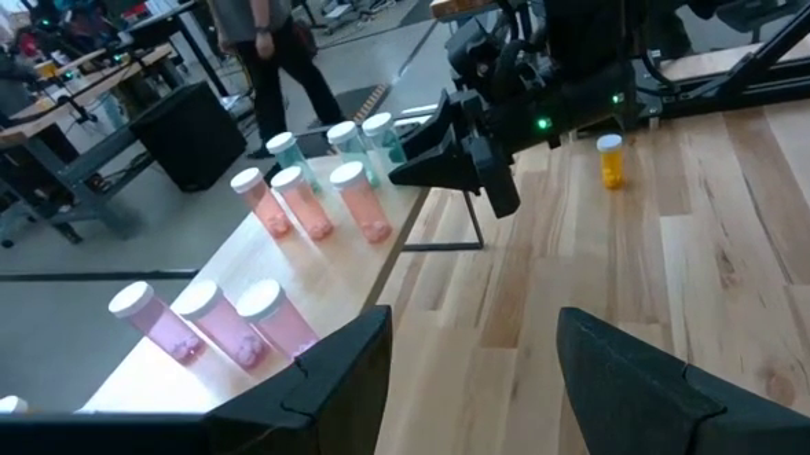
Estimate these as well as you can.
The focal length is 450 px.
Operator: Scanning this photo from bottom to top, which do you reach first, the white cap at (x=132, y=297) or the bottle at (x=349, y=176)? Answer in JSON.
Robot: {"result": "the white cap"}
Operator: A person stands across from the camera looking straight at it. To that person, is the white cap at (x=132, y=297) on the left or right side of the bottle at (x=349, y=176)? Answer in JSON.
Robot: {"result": "right"}
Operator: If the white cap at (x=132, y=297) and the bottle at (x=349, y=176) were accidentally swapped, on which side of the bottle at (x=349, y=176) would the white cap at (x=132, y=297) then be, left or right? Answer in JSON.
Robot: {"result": "right"}
